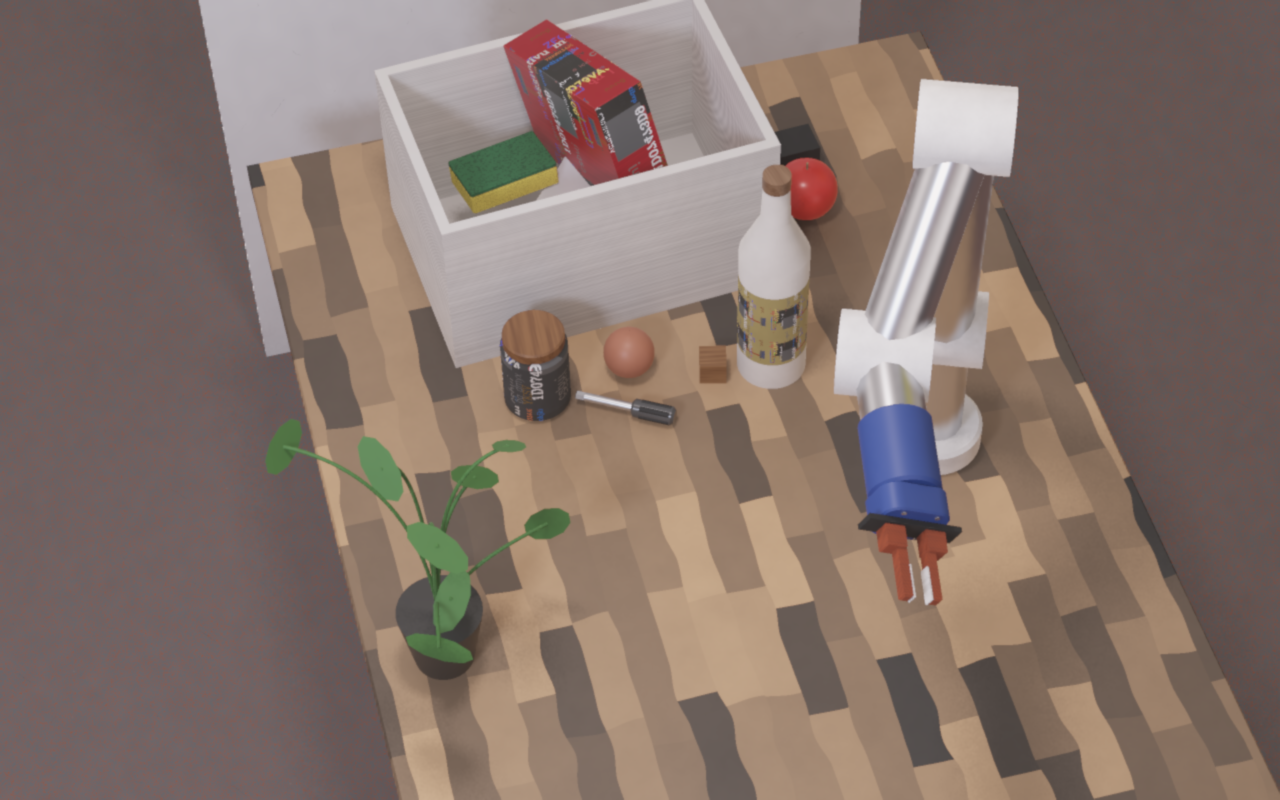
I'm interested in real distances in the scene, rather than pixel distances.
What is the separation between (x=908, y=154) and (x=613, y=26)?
400mm

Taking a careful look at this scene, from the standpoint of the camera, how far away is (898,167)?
3291 millimetres

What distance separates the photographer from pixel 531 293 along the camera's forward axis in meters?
3.059

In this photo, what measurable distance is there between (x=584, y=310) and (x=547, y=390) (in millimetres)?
135

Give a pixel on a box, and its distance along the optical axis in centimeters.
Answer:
(584, 106), 299.8 centimeters

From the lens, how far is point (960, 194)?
2.502 m

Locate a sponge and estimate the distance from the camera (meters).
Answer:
(503, 172), 3.105 meters

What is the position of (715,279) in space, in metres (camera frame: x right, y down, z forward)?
(0.085, -0.135, 3.147)

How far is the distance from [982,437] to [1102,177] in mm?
1215

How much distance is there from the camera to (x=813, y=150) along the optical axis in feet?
10.721

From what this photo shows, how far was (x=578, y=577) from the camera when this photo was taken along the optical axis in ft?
9.612

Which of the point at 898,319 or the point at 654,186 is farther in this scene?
the point at 654,186

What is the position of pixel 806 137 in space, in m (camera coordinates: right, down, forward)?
(0.195, -0.307, 3.278)

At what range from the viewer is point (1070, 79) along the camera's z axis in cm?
428.0

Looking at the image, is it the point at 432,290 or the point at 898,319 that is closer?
the point at 898,319

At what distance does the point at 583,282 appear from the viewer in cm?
307.4

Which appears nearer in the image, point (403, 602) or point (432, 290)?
point (403, 602)

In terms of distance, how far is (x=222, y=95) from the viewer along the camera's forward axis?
355.9 cm

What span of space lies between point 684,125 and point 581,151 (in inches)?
10.16
